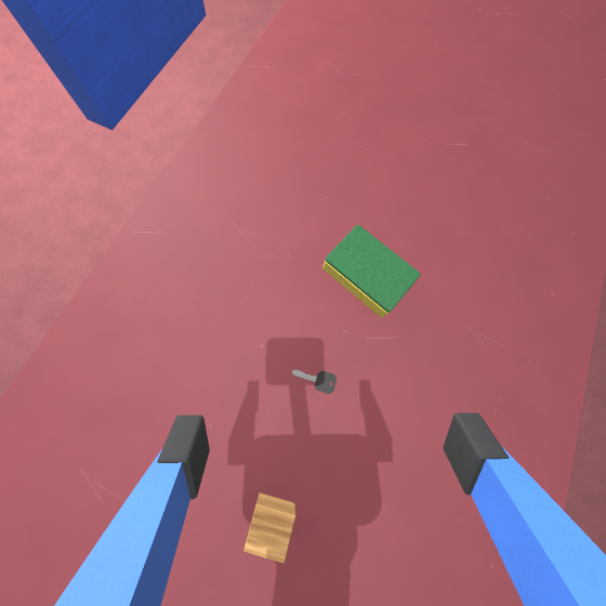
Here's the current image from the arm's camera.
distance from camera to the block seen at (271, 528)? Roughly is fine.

10 inches

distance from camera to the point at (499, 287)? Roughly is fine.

15 inches

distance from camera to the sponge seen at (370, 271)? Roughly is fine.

13 inches

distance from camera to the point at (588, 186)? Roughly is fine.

17 inches

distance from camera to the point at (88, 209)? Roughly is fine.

41 inches

